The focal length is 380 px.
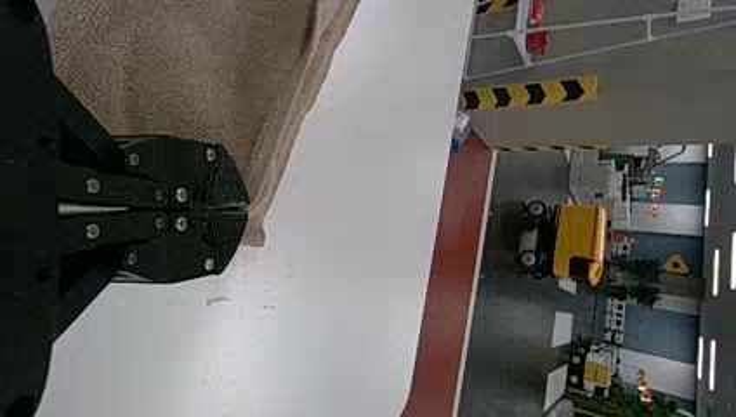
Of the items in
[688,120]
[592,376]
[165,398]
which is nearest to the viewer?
[165,398]

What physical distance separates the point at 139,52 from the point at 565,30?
7.875ft

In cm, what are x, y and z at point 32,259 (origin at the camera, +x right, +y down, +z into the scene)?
(-9.3, 1.4, 10.2)

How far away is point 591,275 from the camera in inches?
138.01

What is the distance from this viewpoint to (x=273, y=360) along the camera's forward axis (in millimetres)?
310

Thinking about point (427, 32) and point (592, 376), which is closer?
point (427, 32)

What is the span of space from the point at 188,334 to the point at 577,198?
23.819 feet

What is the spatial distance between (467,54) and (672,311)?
1272.8 centimetres

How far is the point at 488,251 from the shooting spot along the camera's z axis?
313.3 cm

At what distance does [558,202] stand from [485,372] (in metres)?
3.209

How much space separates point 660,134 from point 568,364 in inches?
249.62

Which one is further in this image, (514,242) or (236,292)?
(514,242)

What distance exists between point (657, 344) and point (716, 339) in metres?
2.394

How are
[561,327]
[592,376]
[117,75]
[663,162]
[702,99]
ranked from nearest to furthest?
1. [117,75]
2. [702,99]
3. [561,327]
4. [592,376]
5. [663,162]

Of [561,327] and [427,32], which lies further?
[561,327]

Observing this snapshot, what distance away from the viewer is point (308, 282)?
33.8cm

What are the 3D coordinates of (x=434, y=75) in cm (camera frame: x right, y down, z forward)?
(8.2, -17.5, 50.2)

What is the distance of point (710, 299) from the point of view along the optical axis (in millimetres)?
9607

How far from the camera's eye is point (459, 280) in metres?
2.660

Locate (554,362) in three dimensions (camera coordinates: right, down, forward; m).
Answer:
(2.909, 2.497, 6.017)

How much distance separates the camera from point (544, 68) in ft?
6.836

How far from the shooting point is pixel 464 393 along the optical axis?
2.886m

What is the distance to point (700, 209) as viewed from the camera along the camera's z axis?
1022.1 centimetres
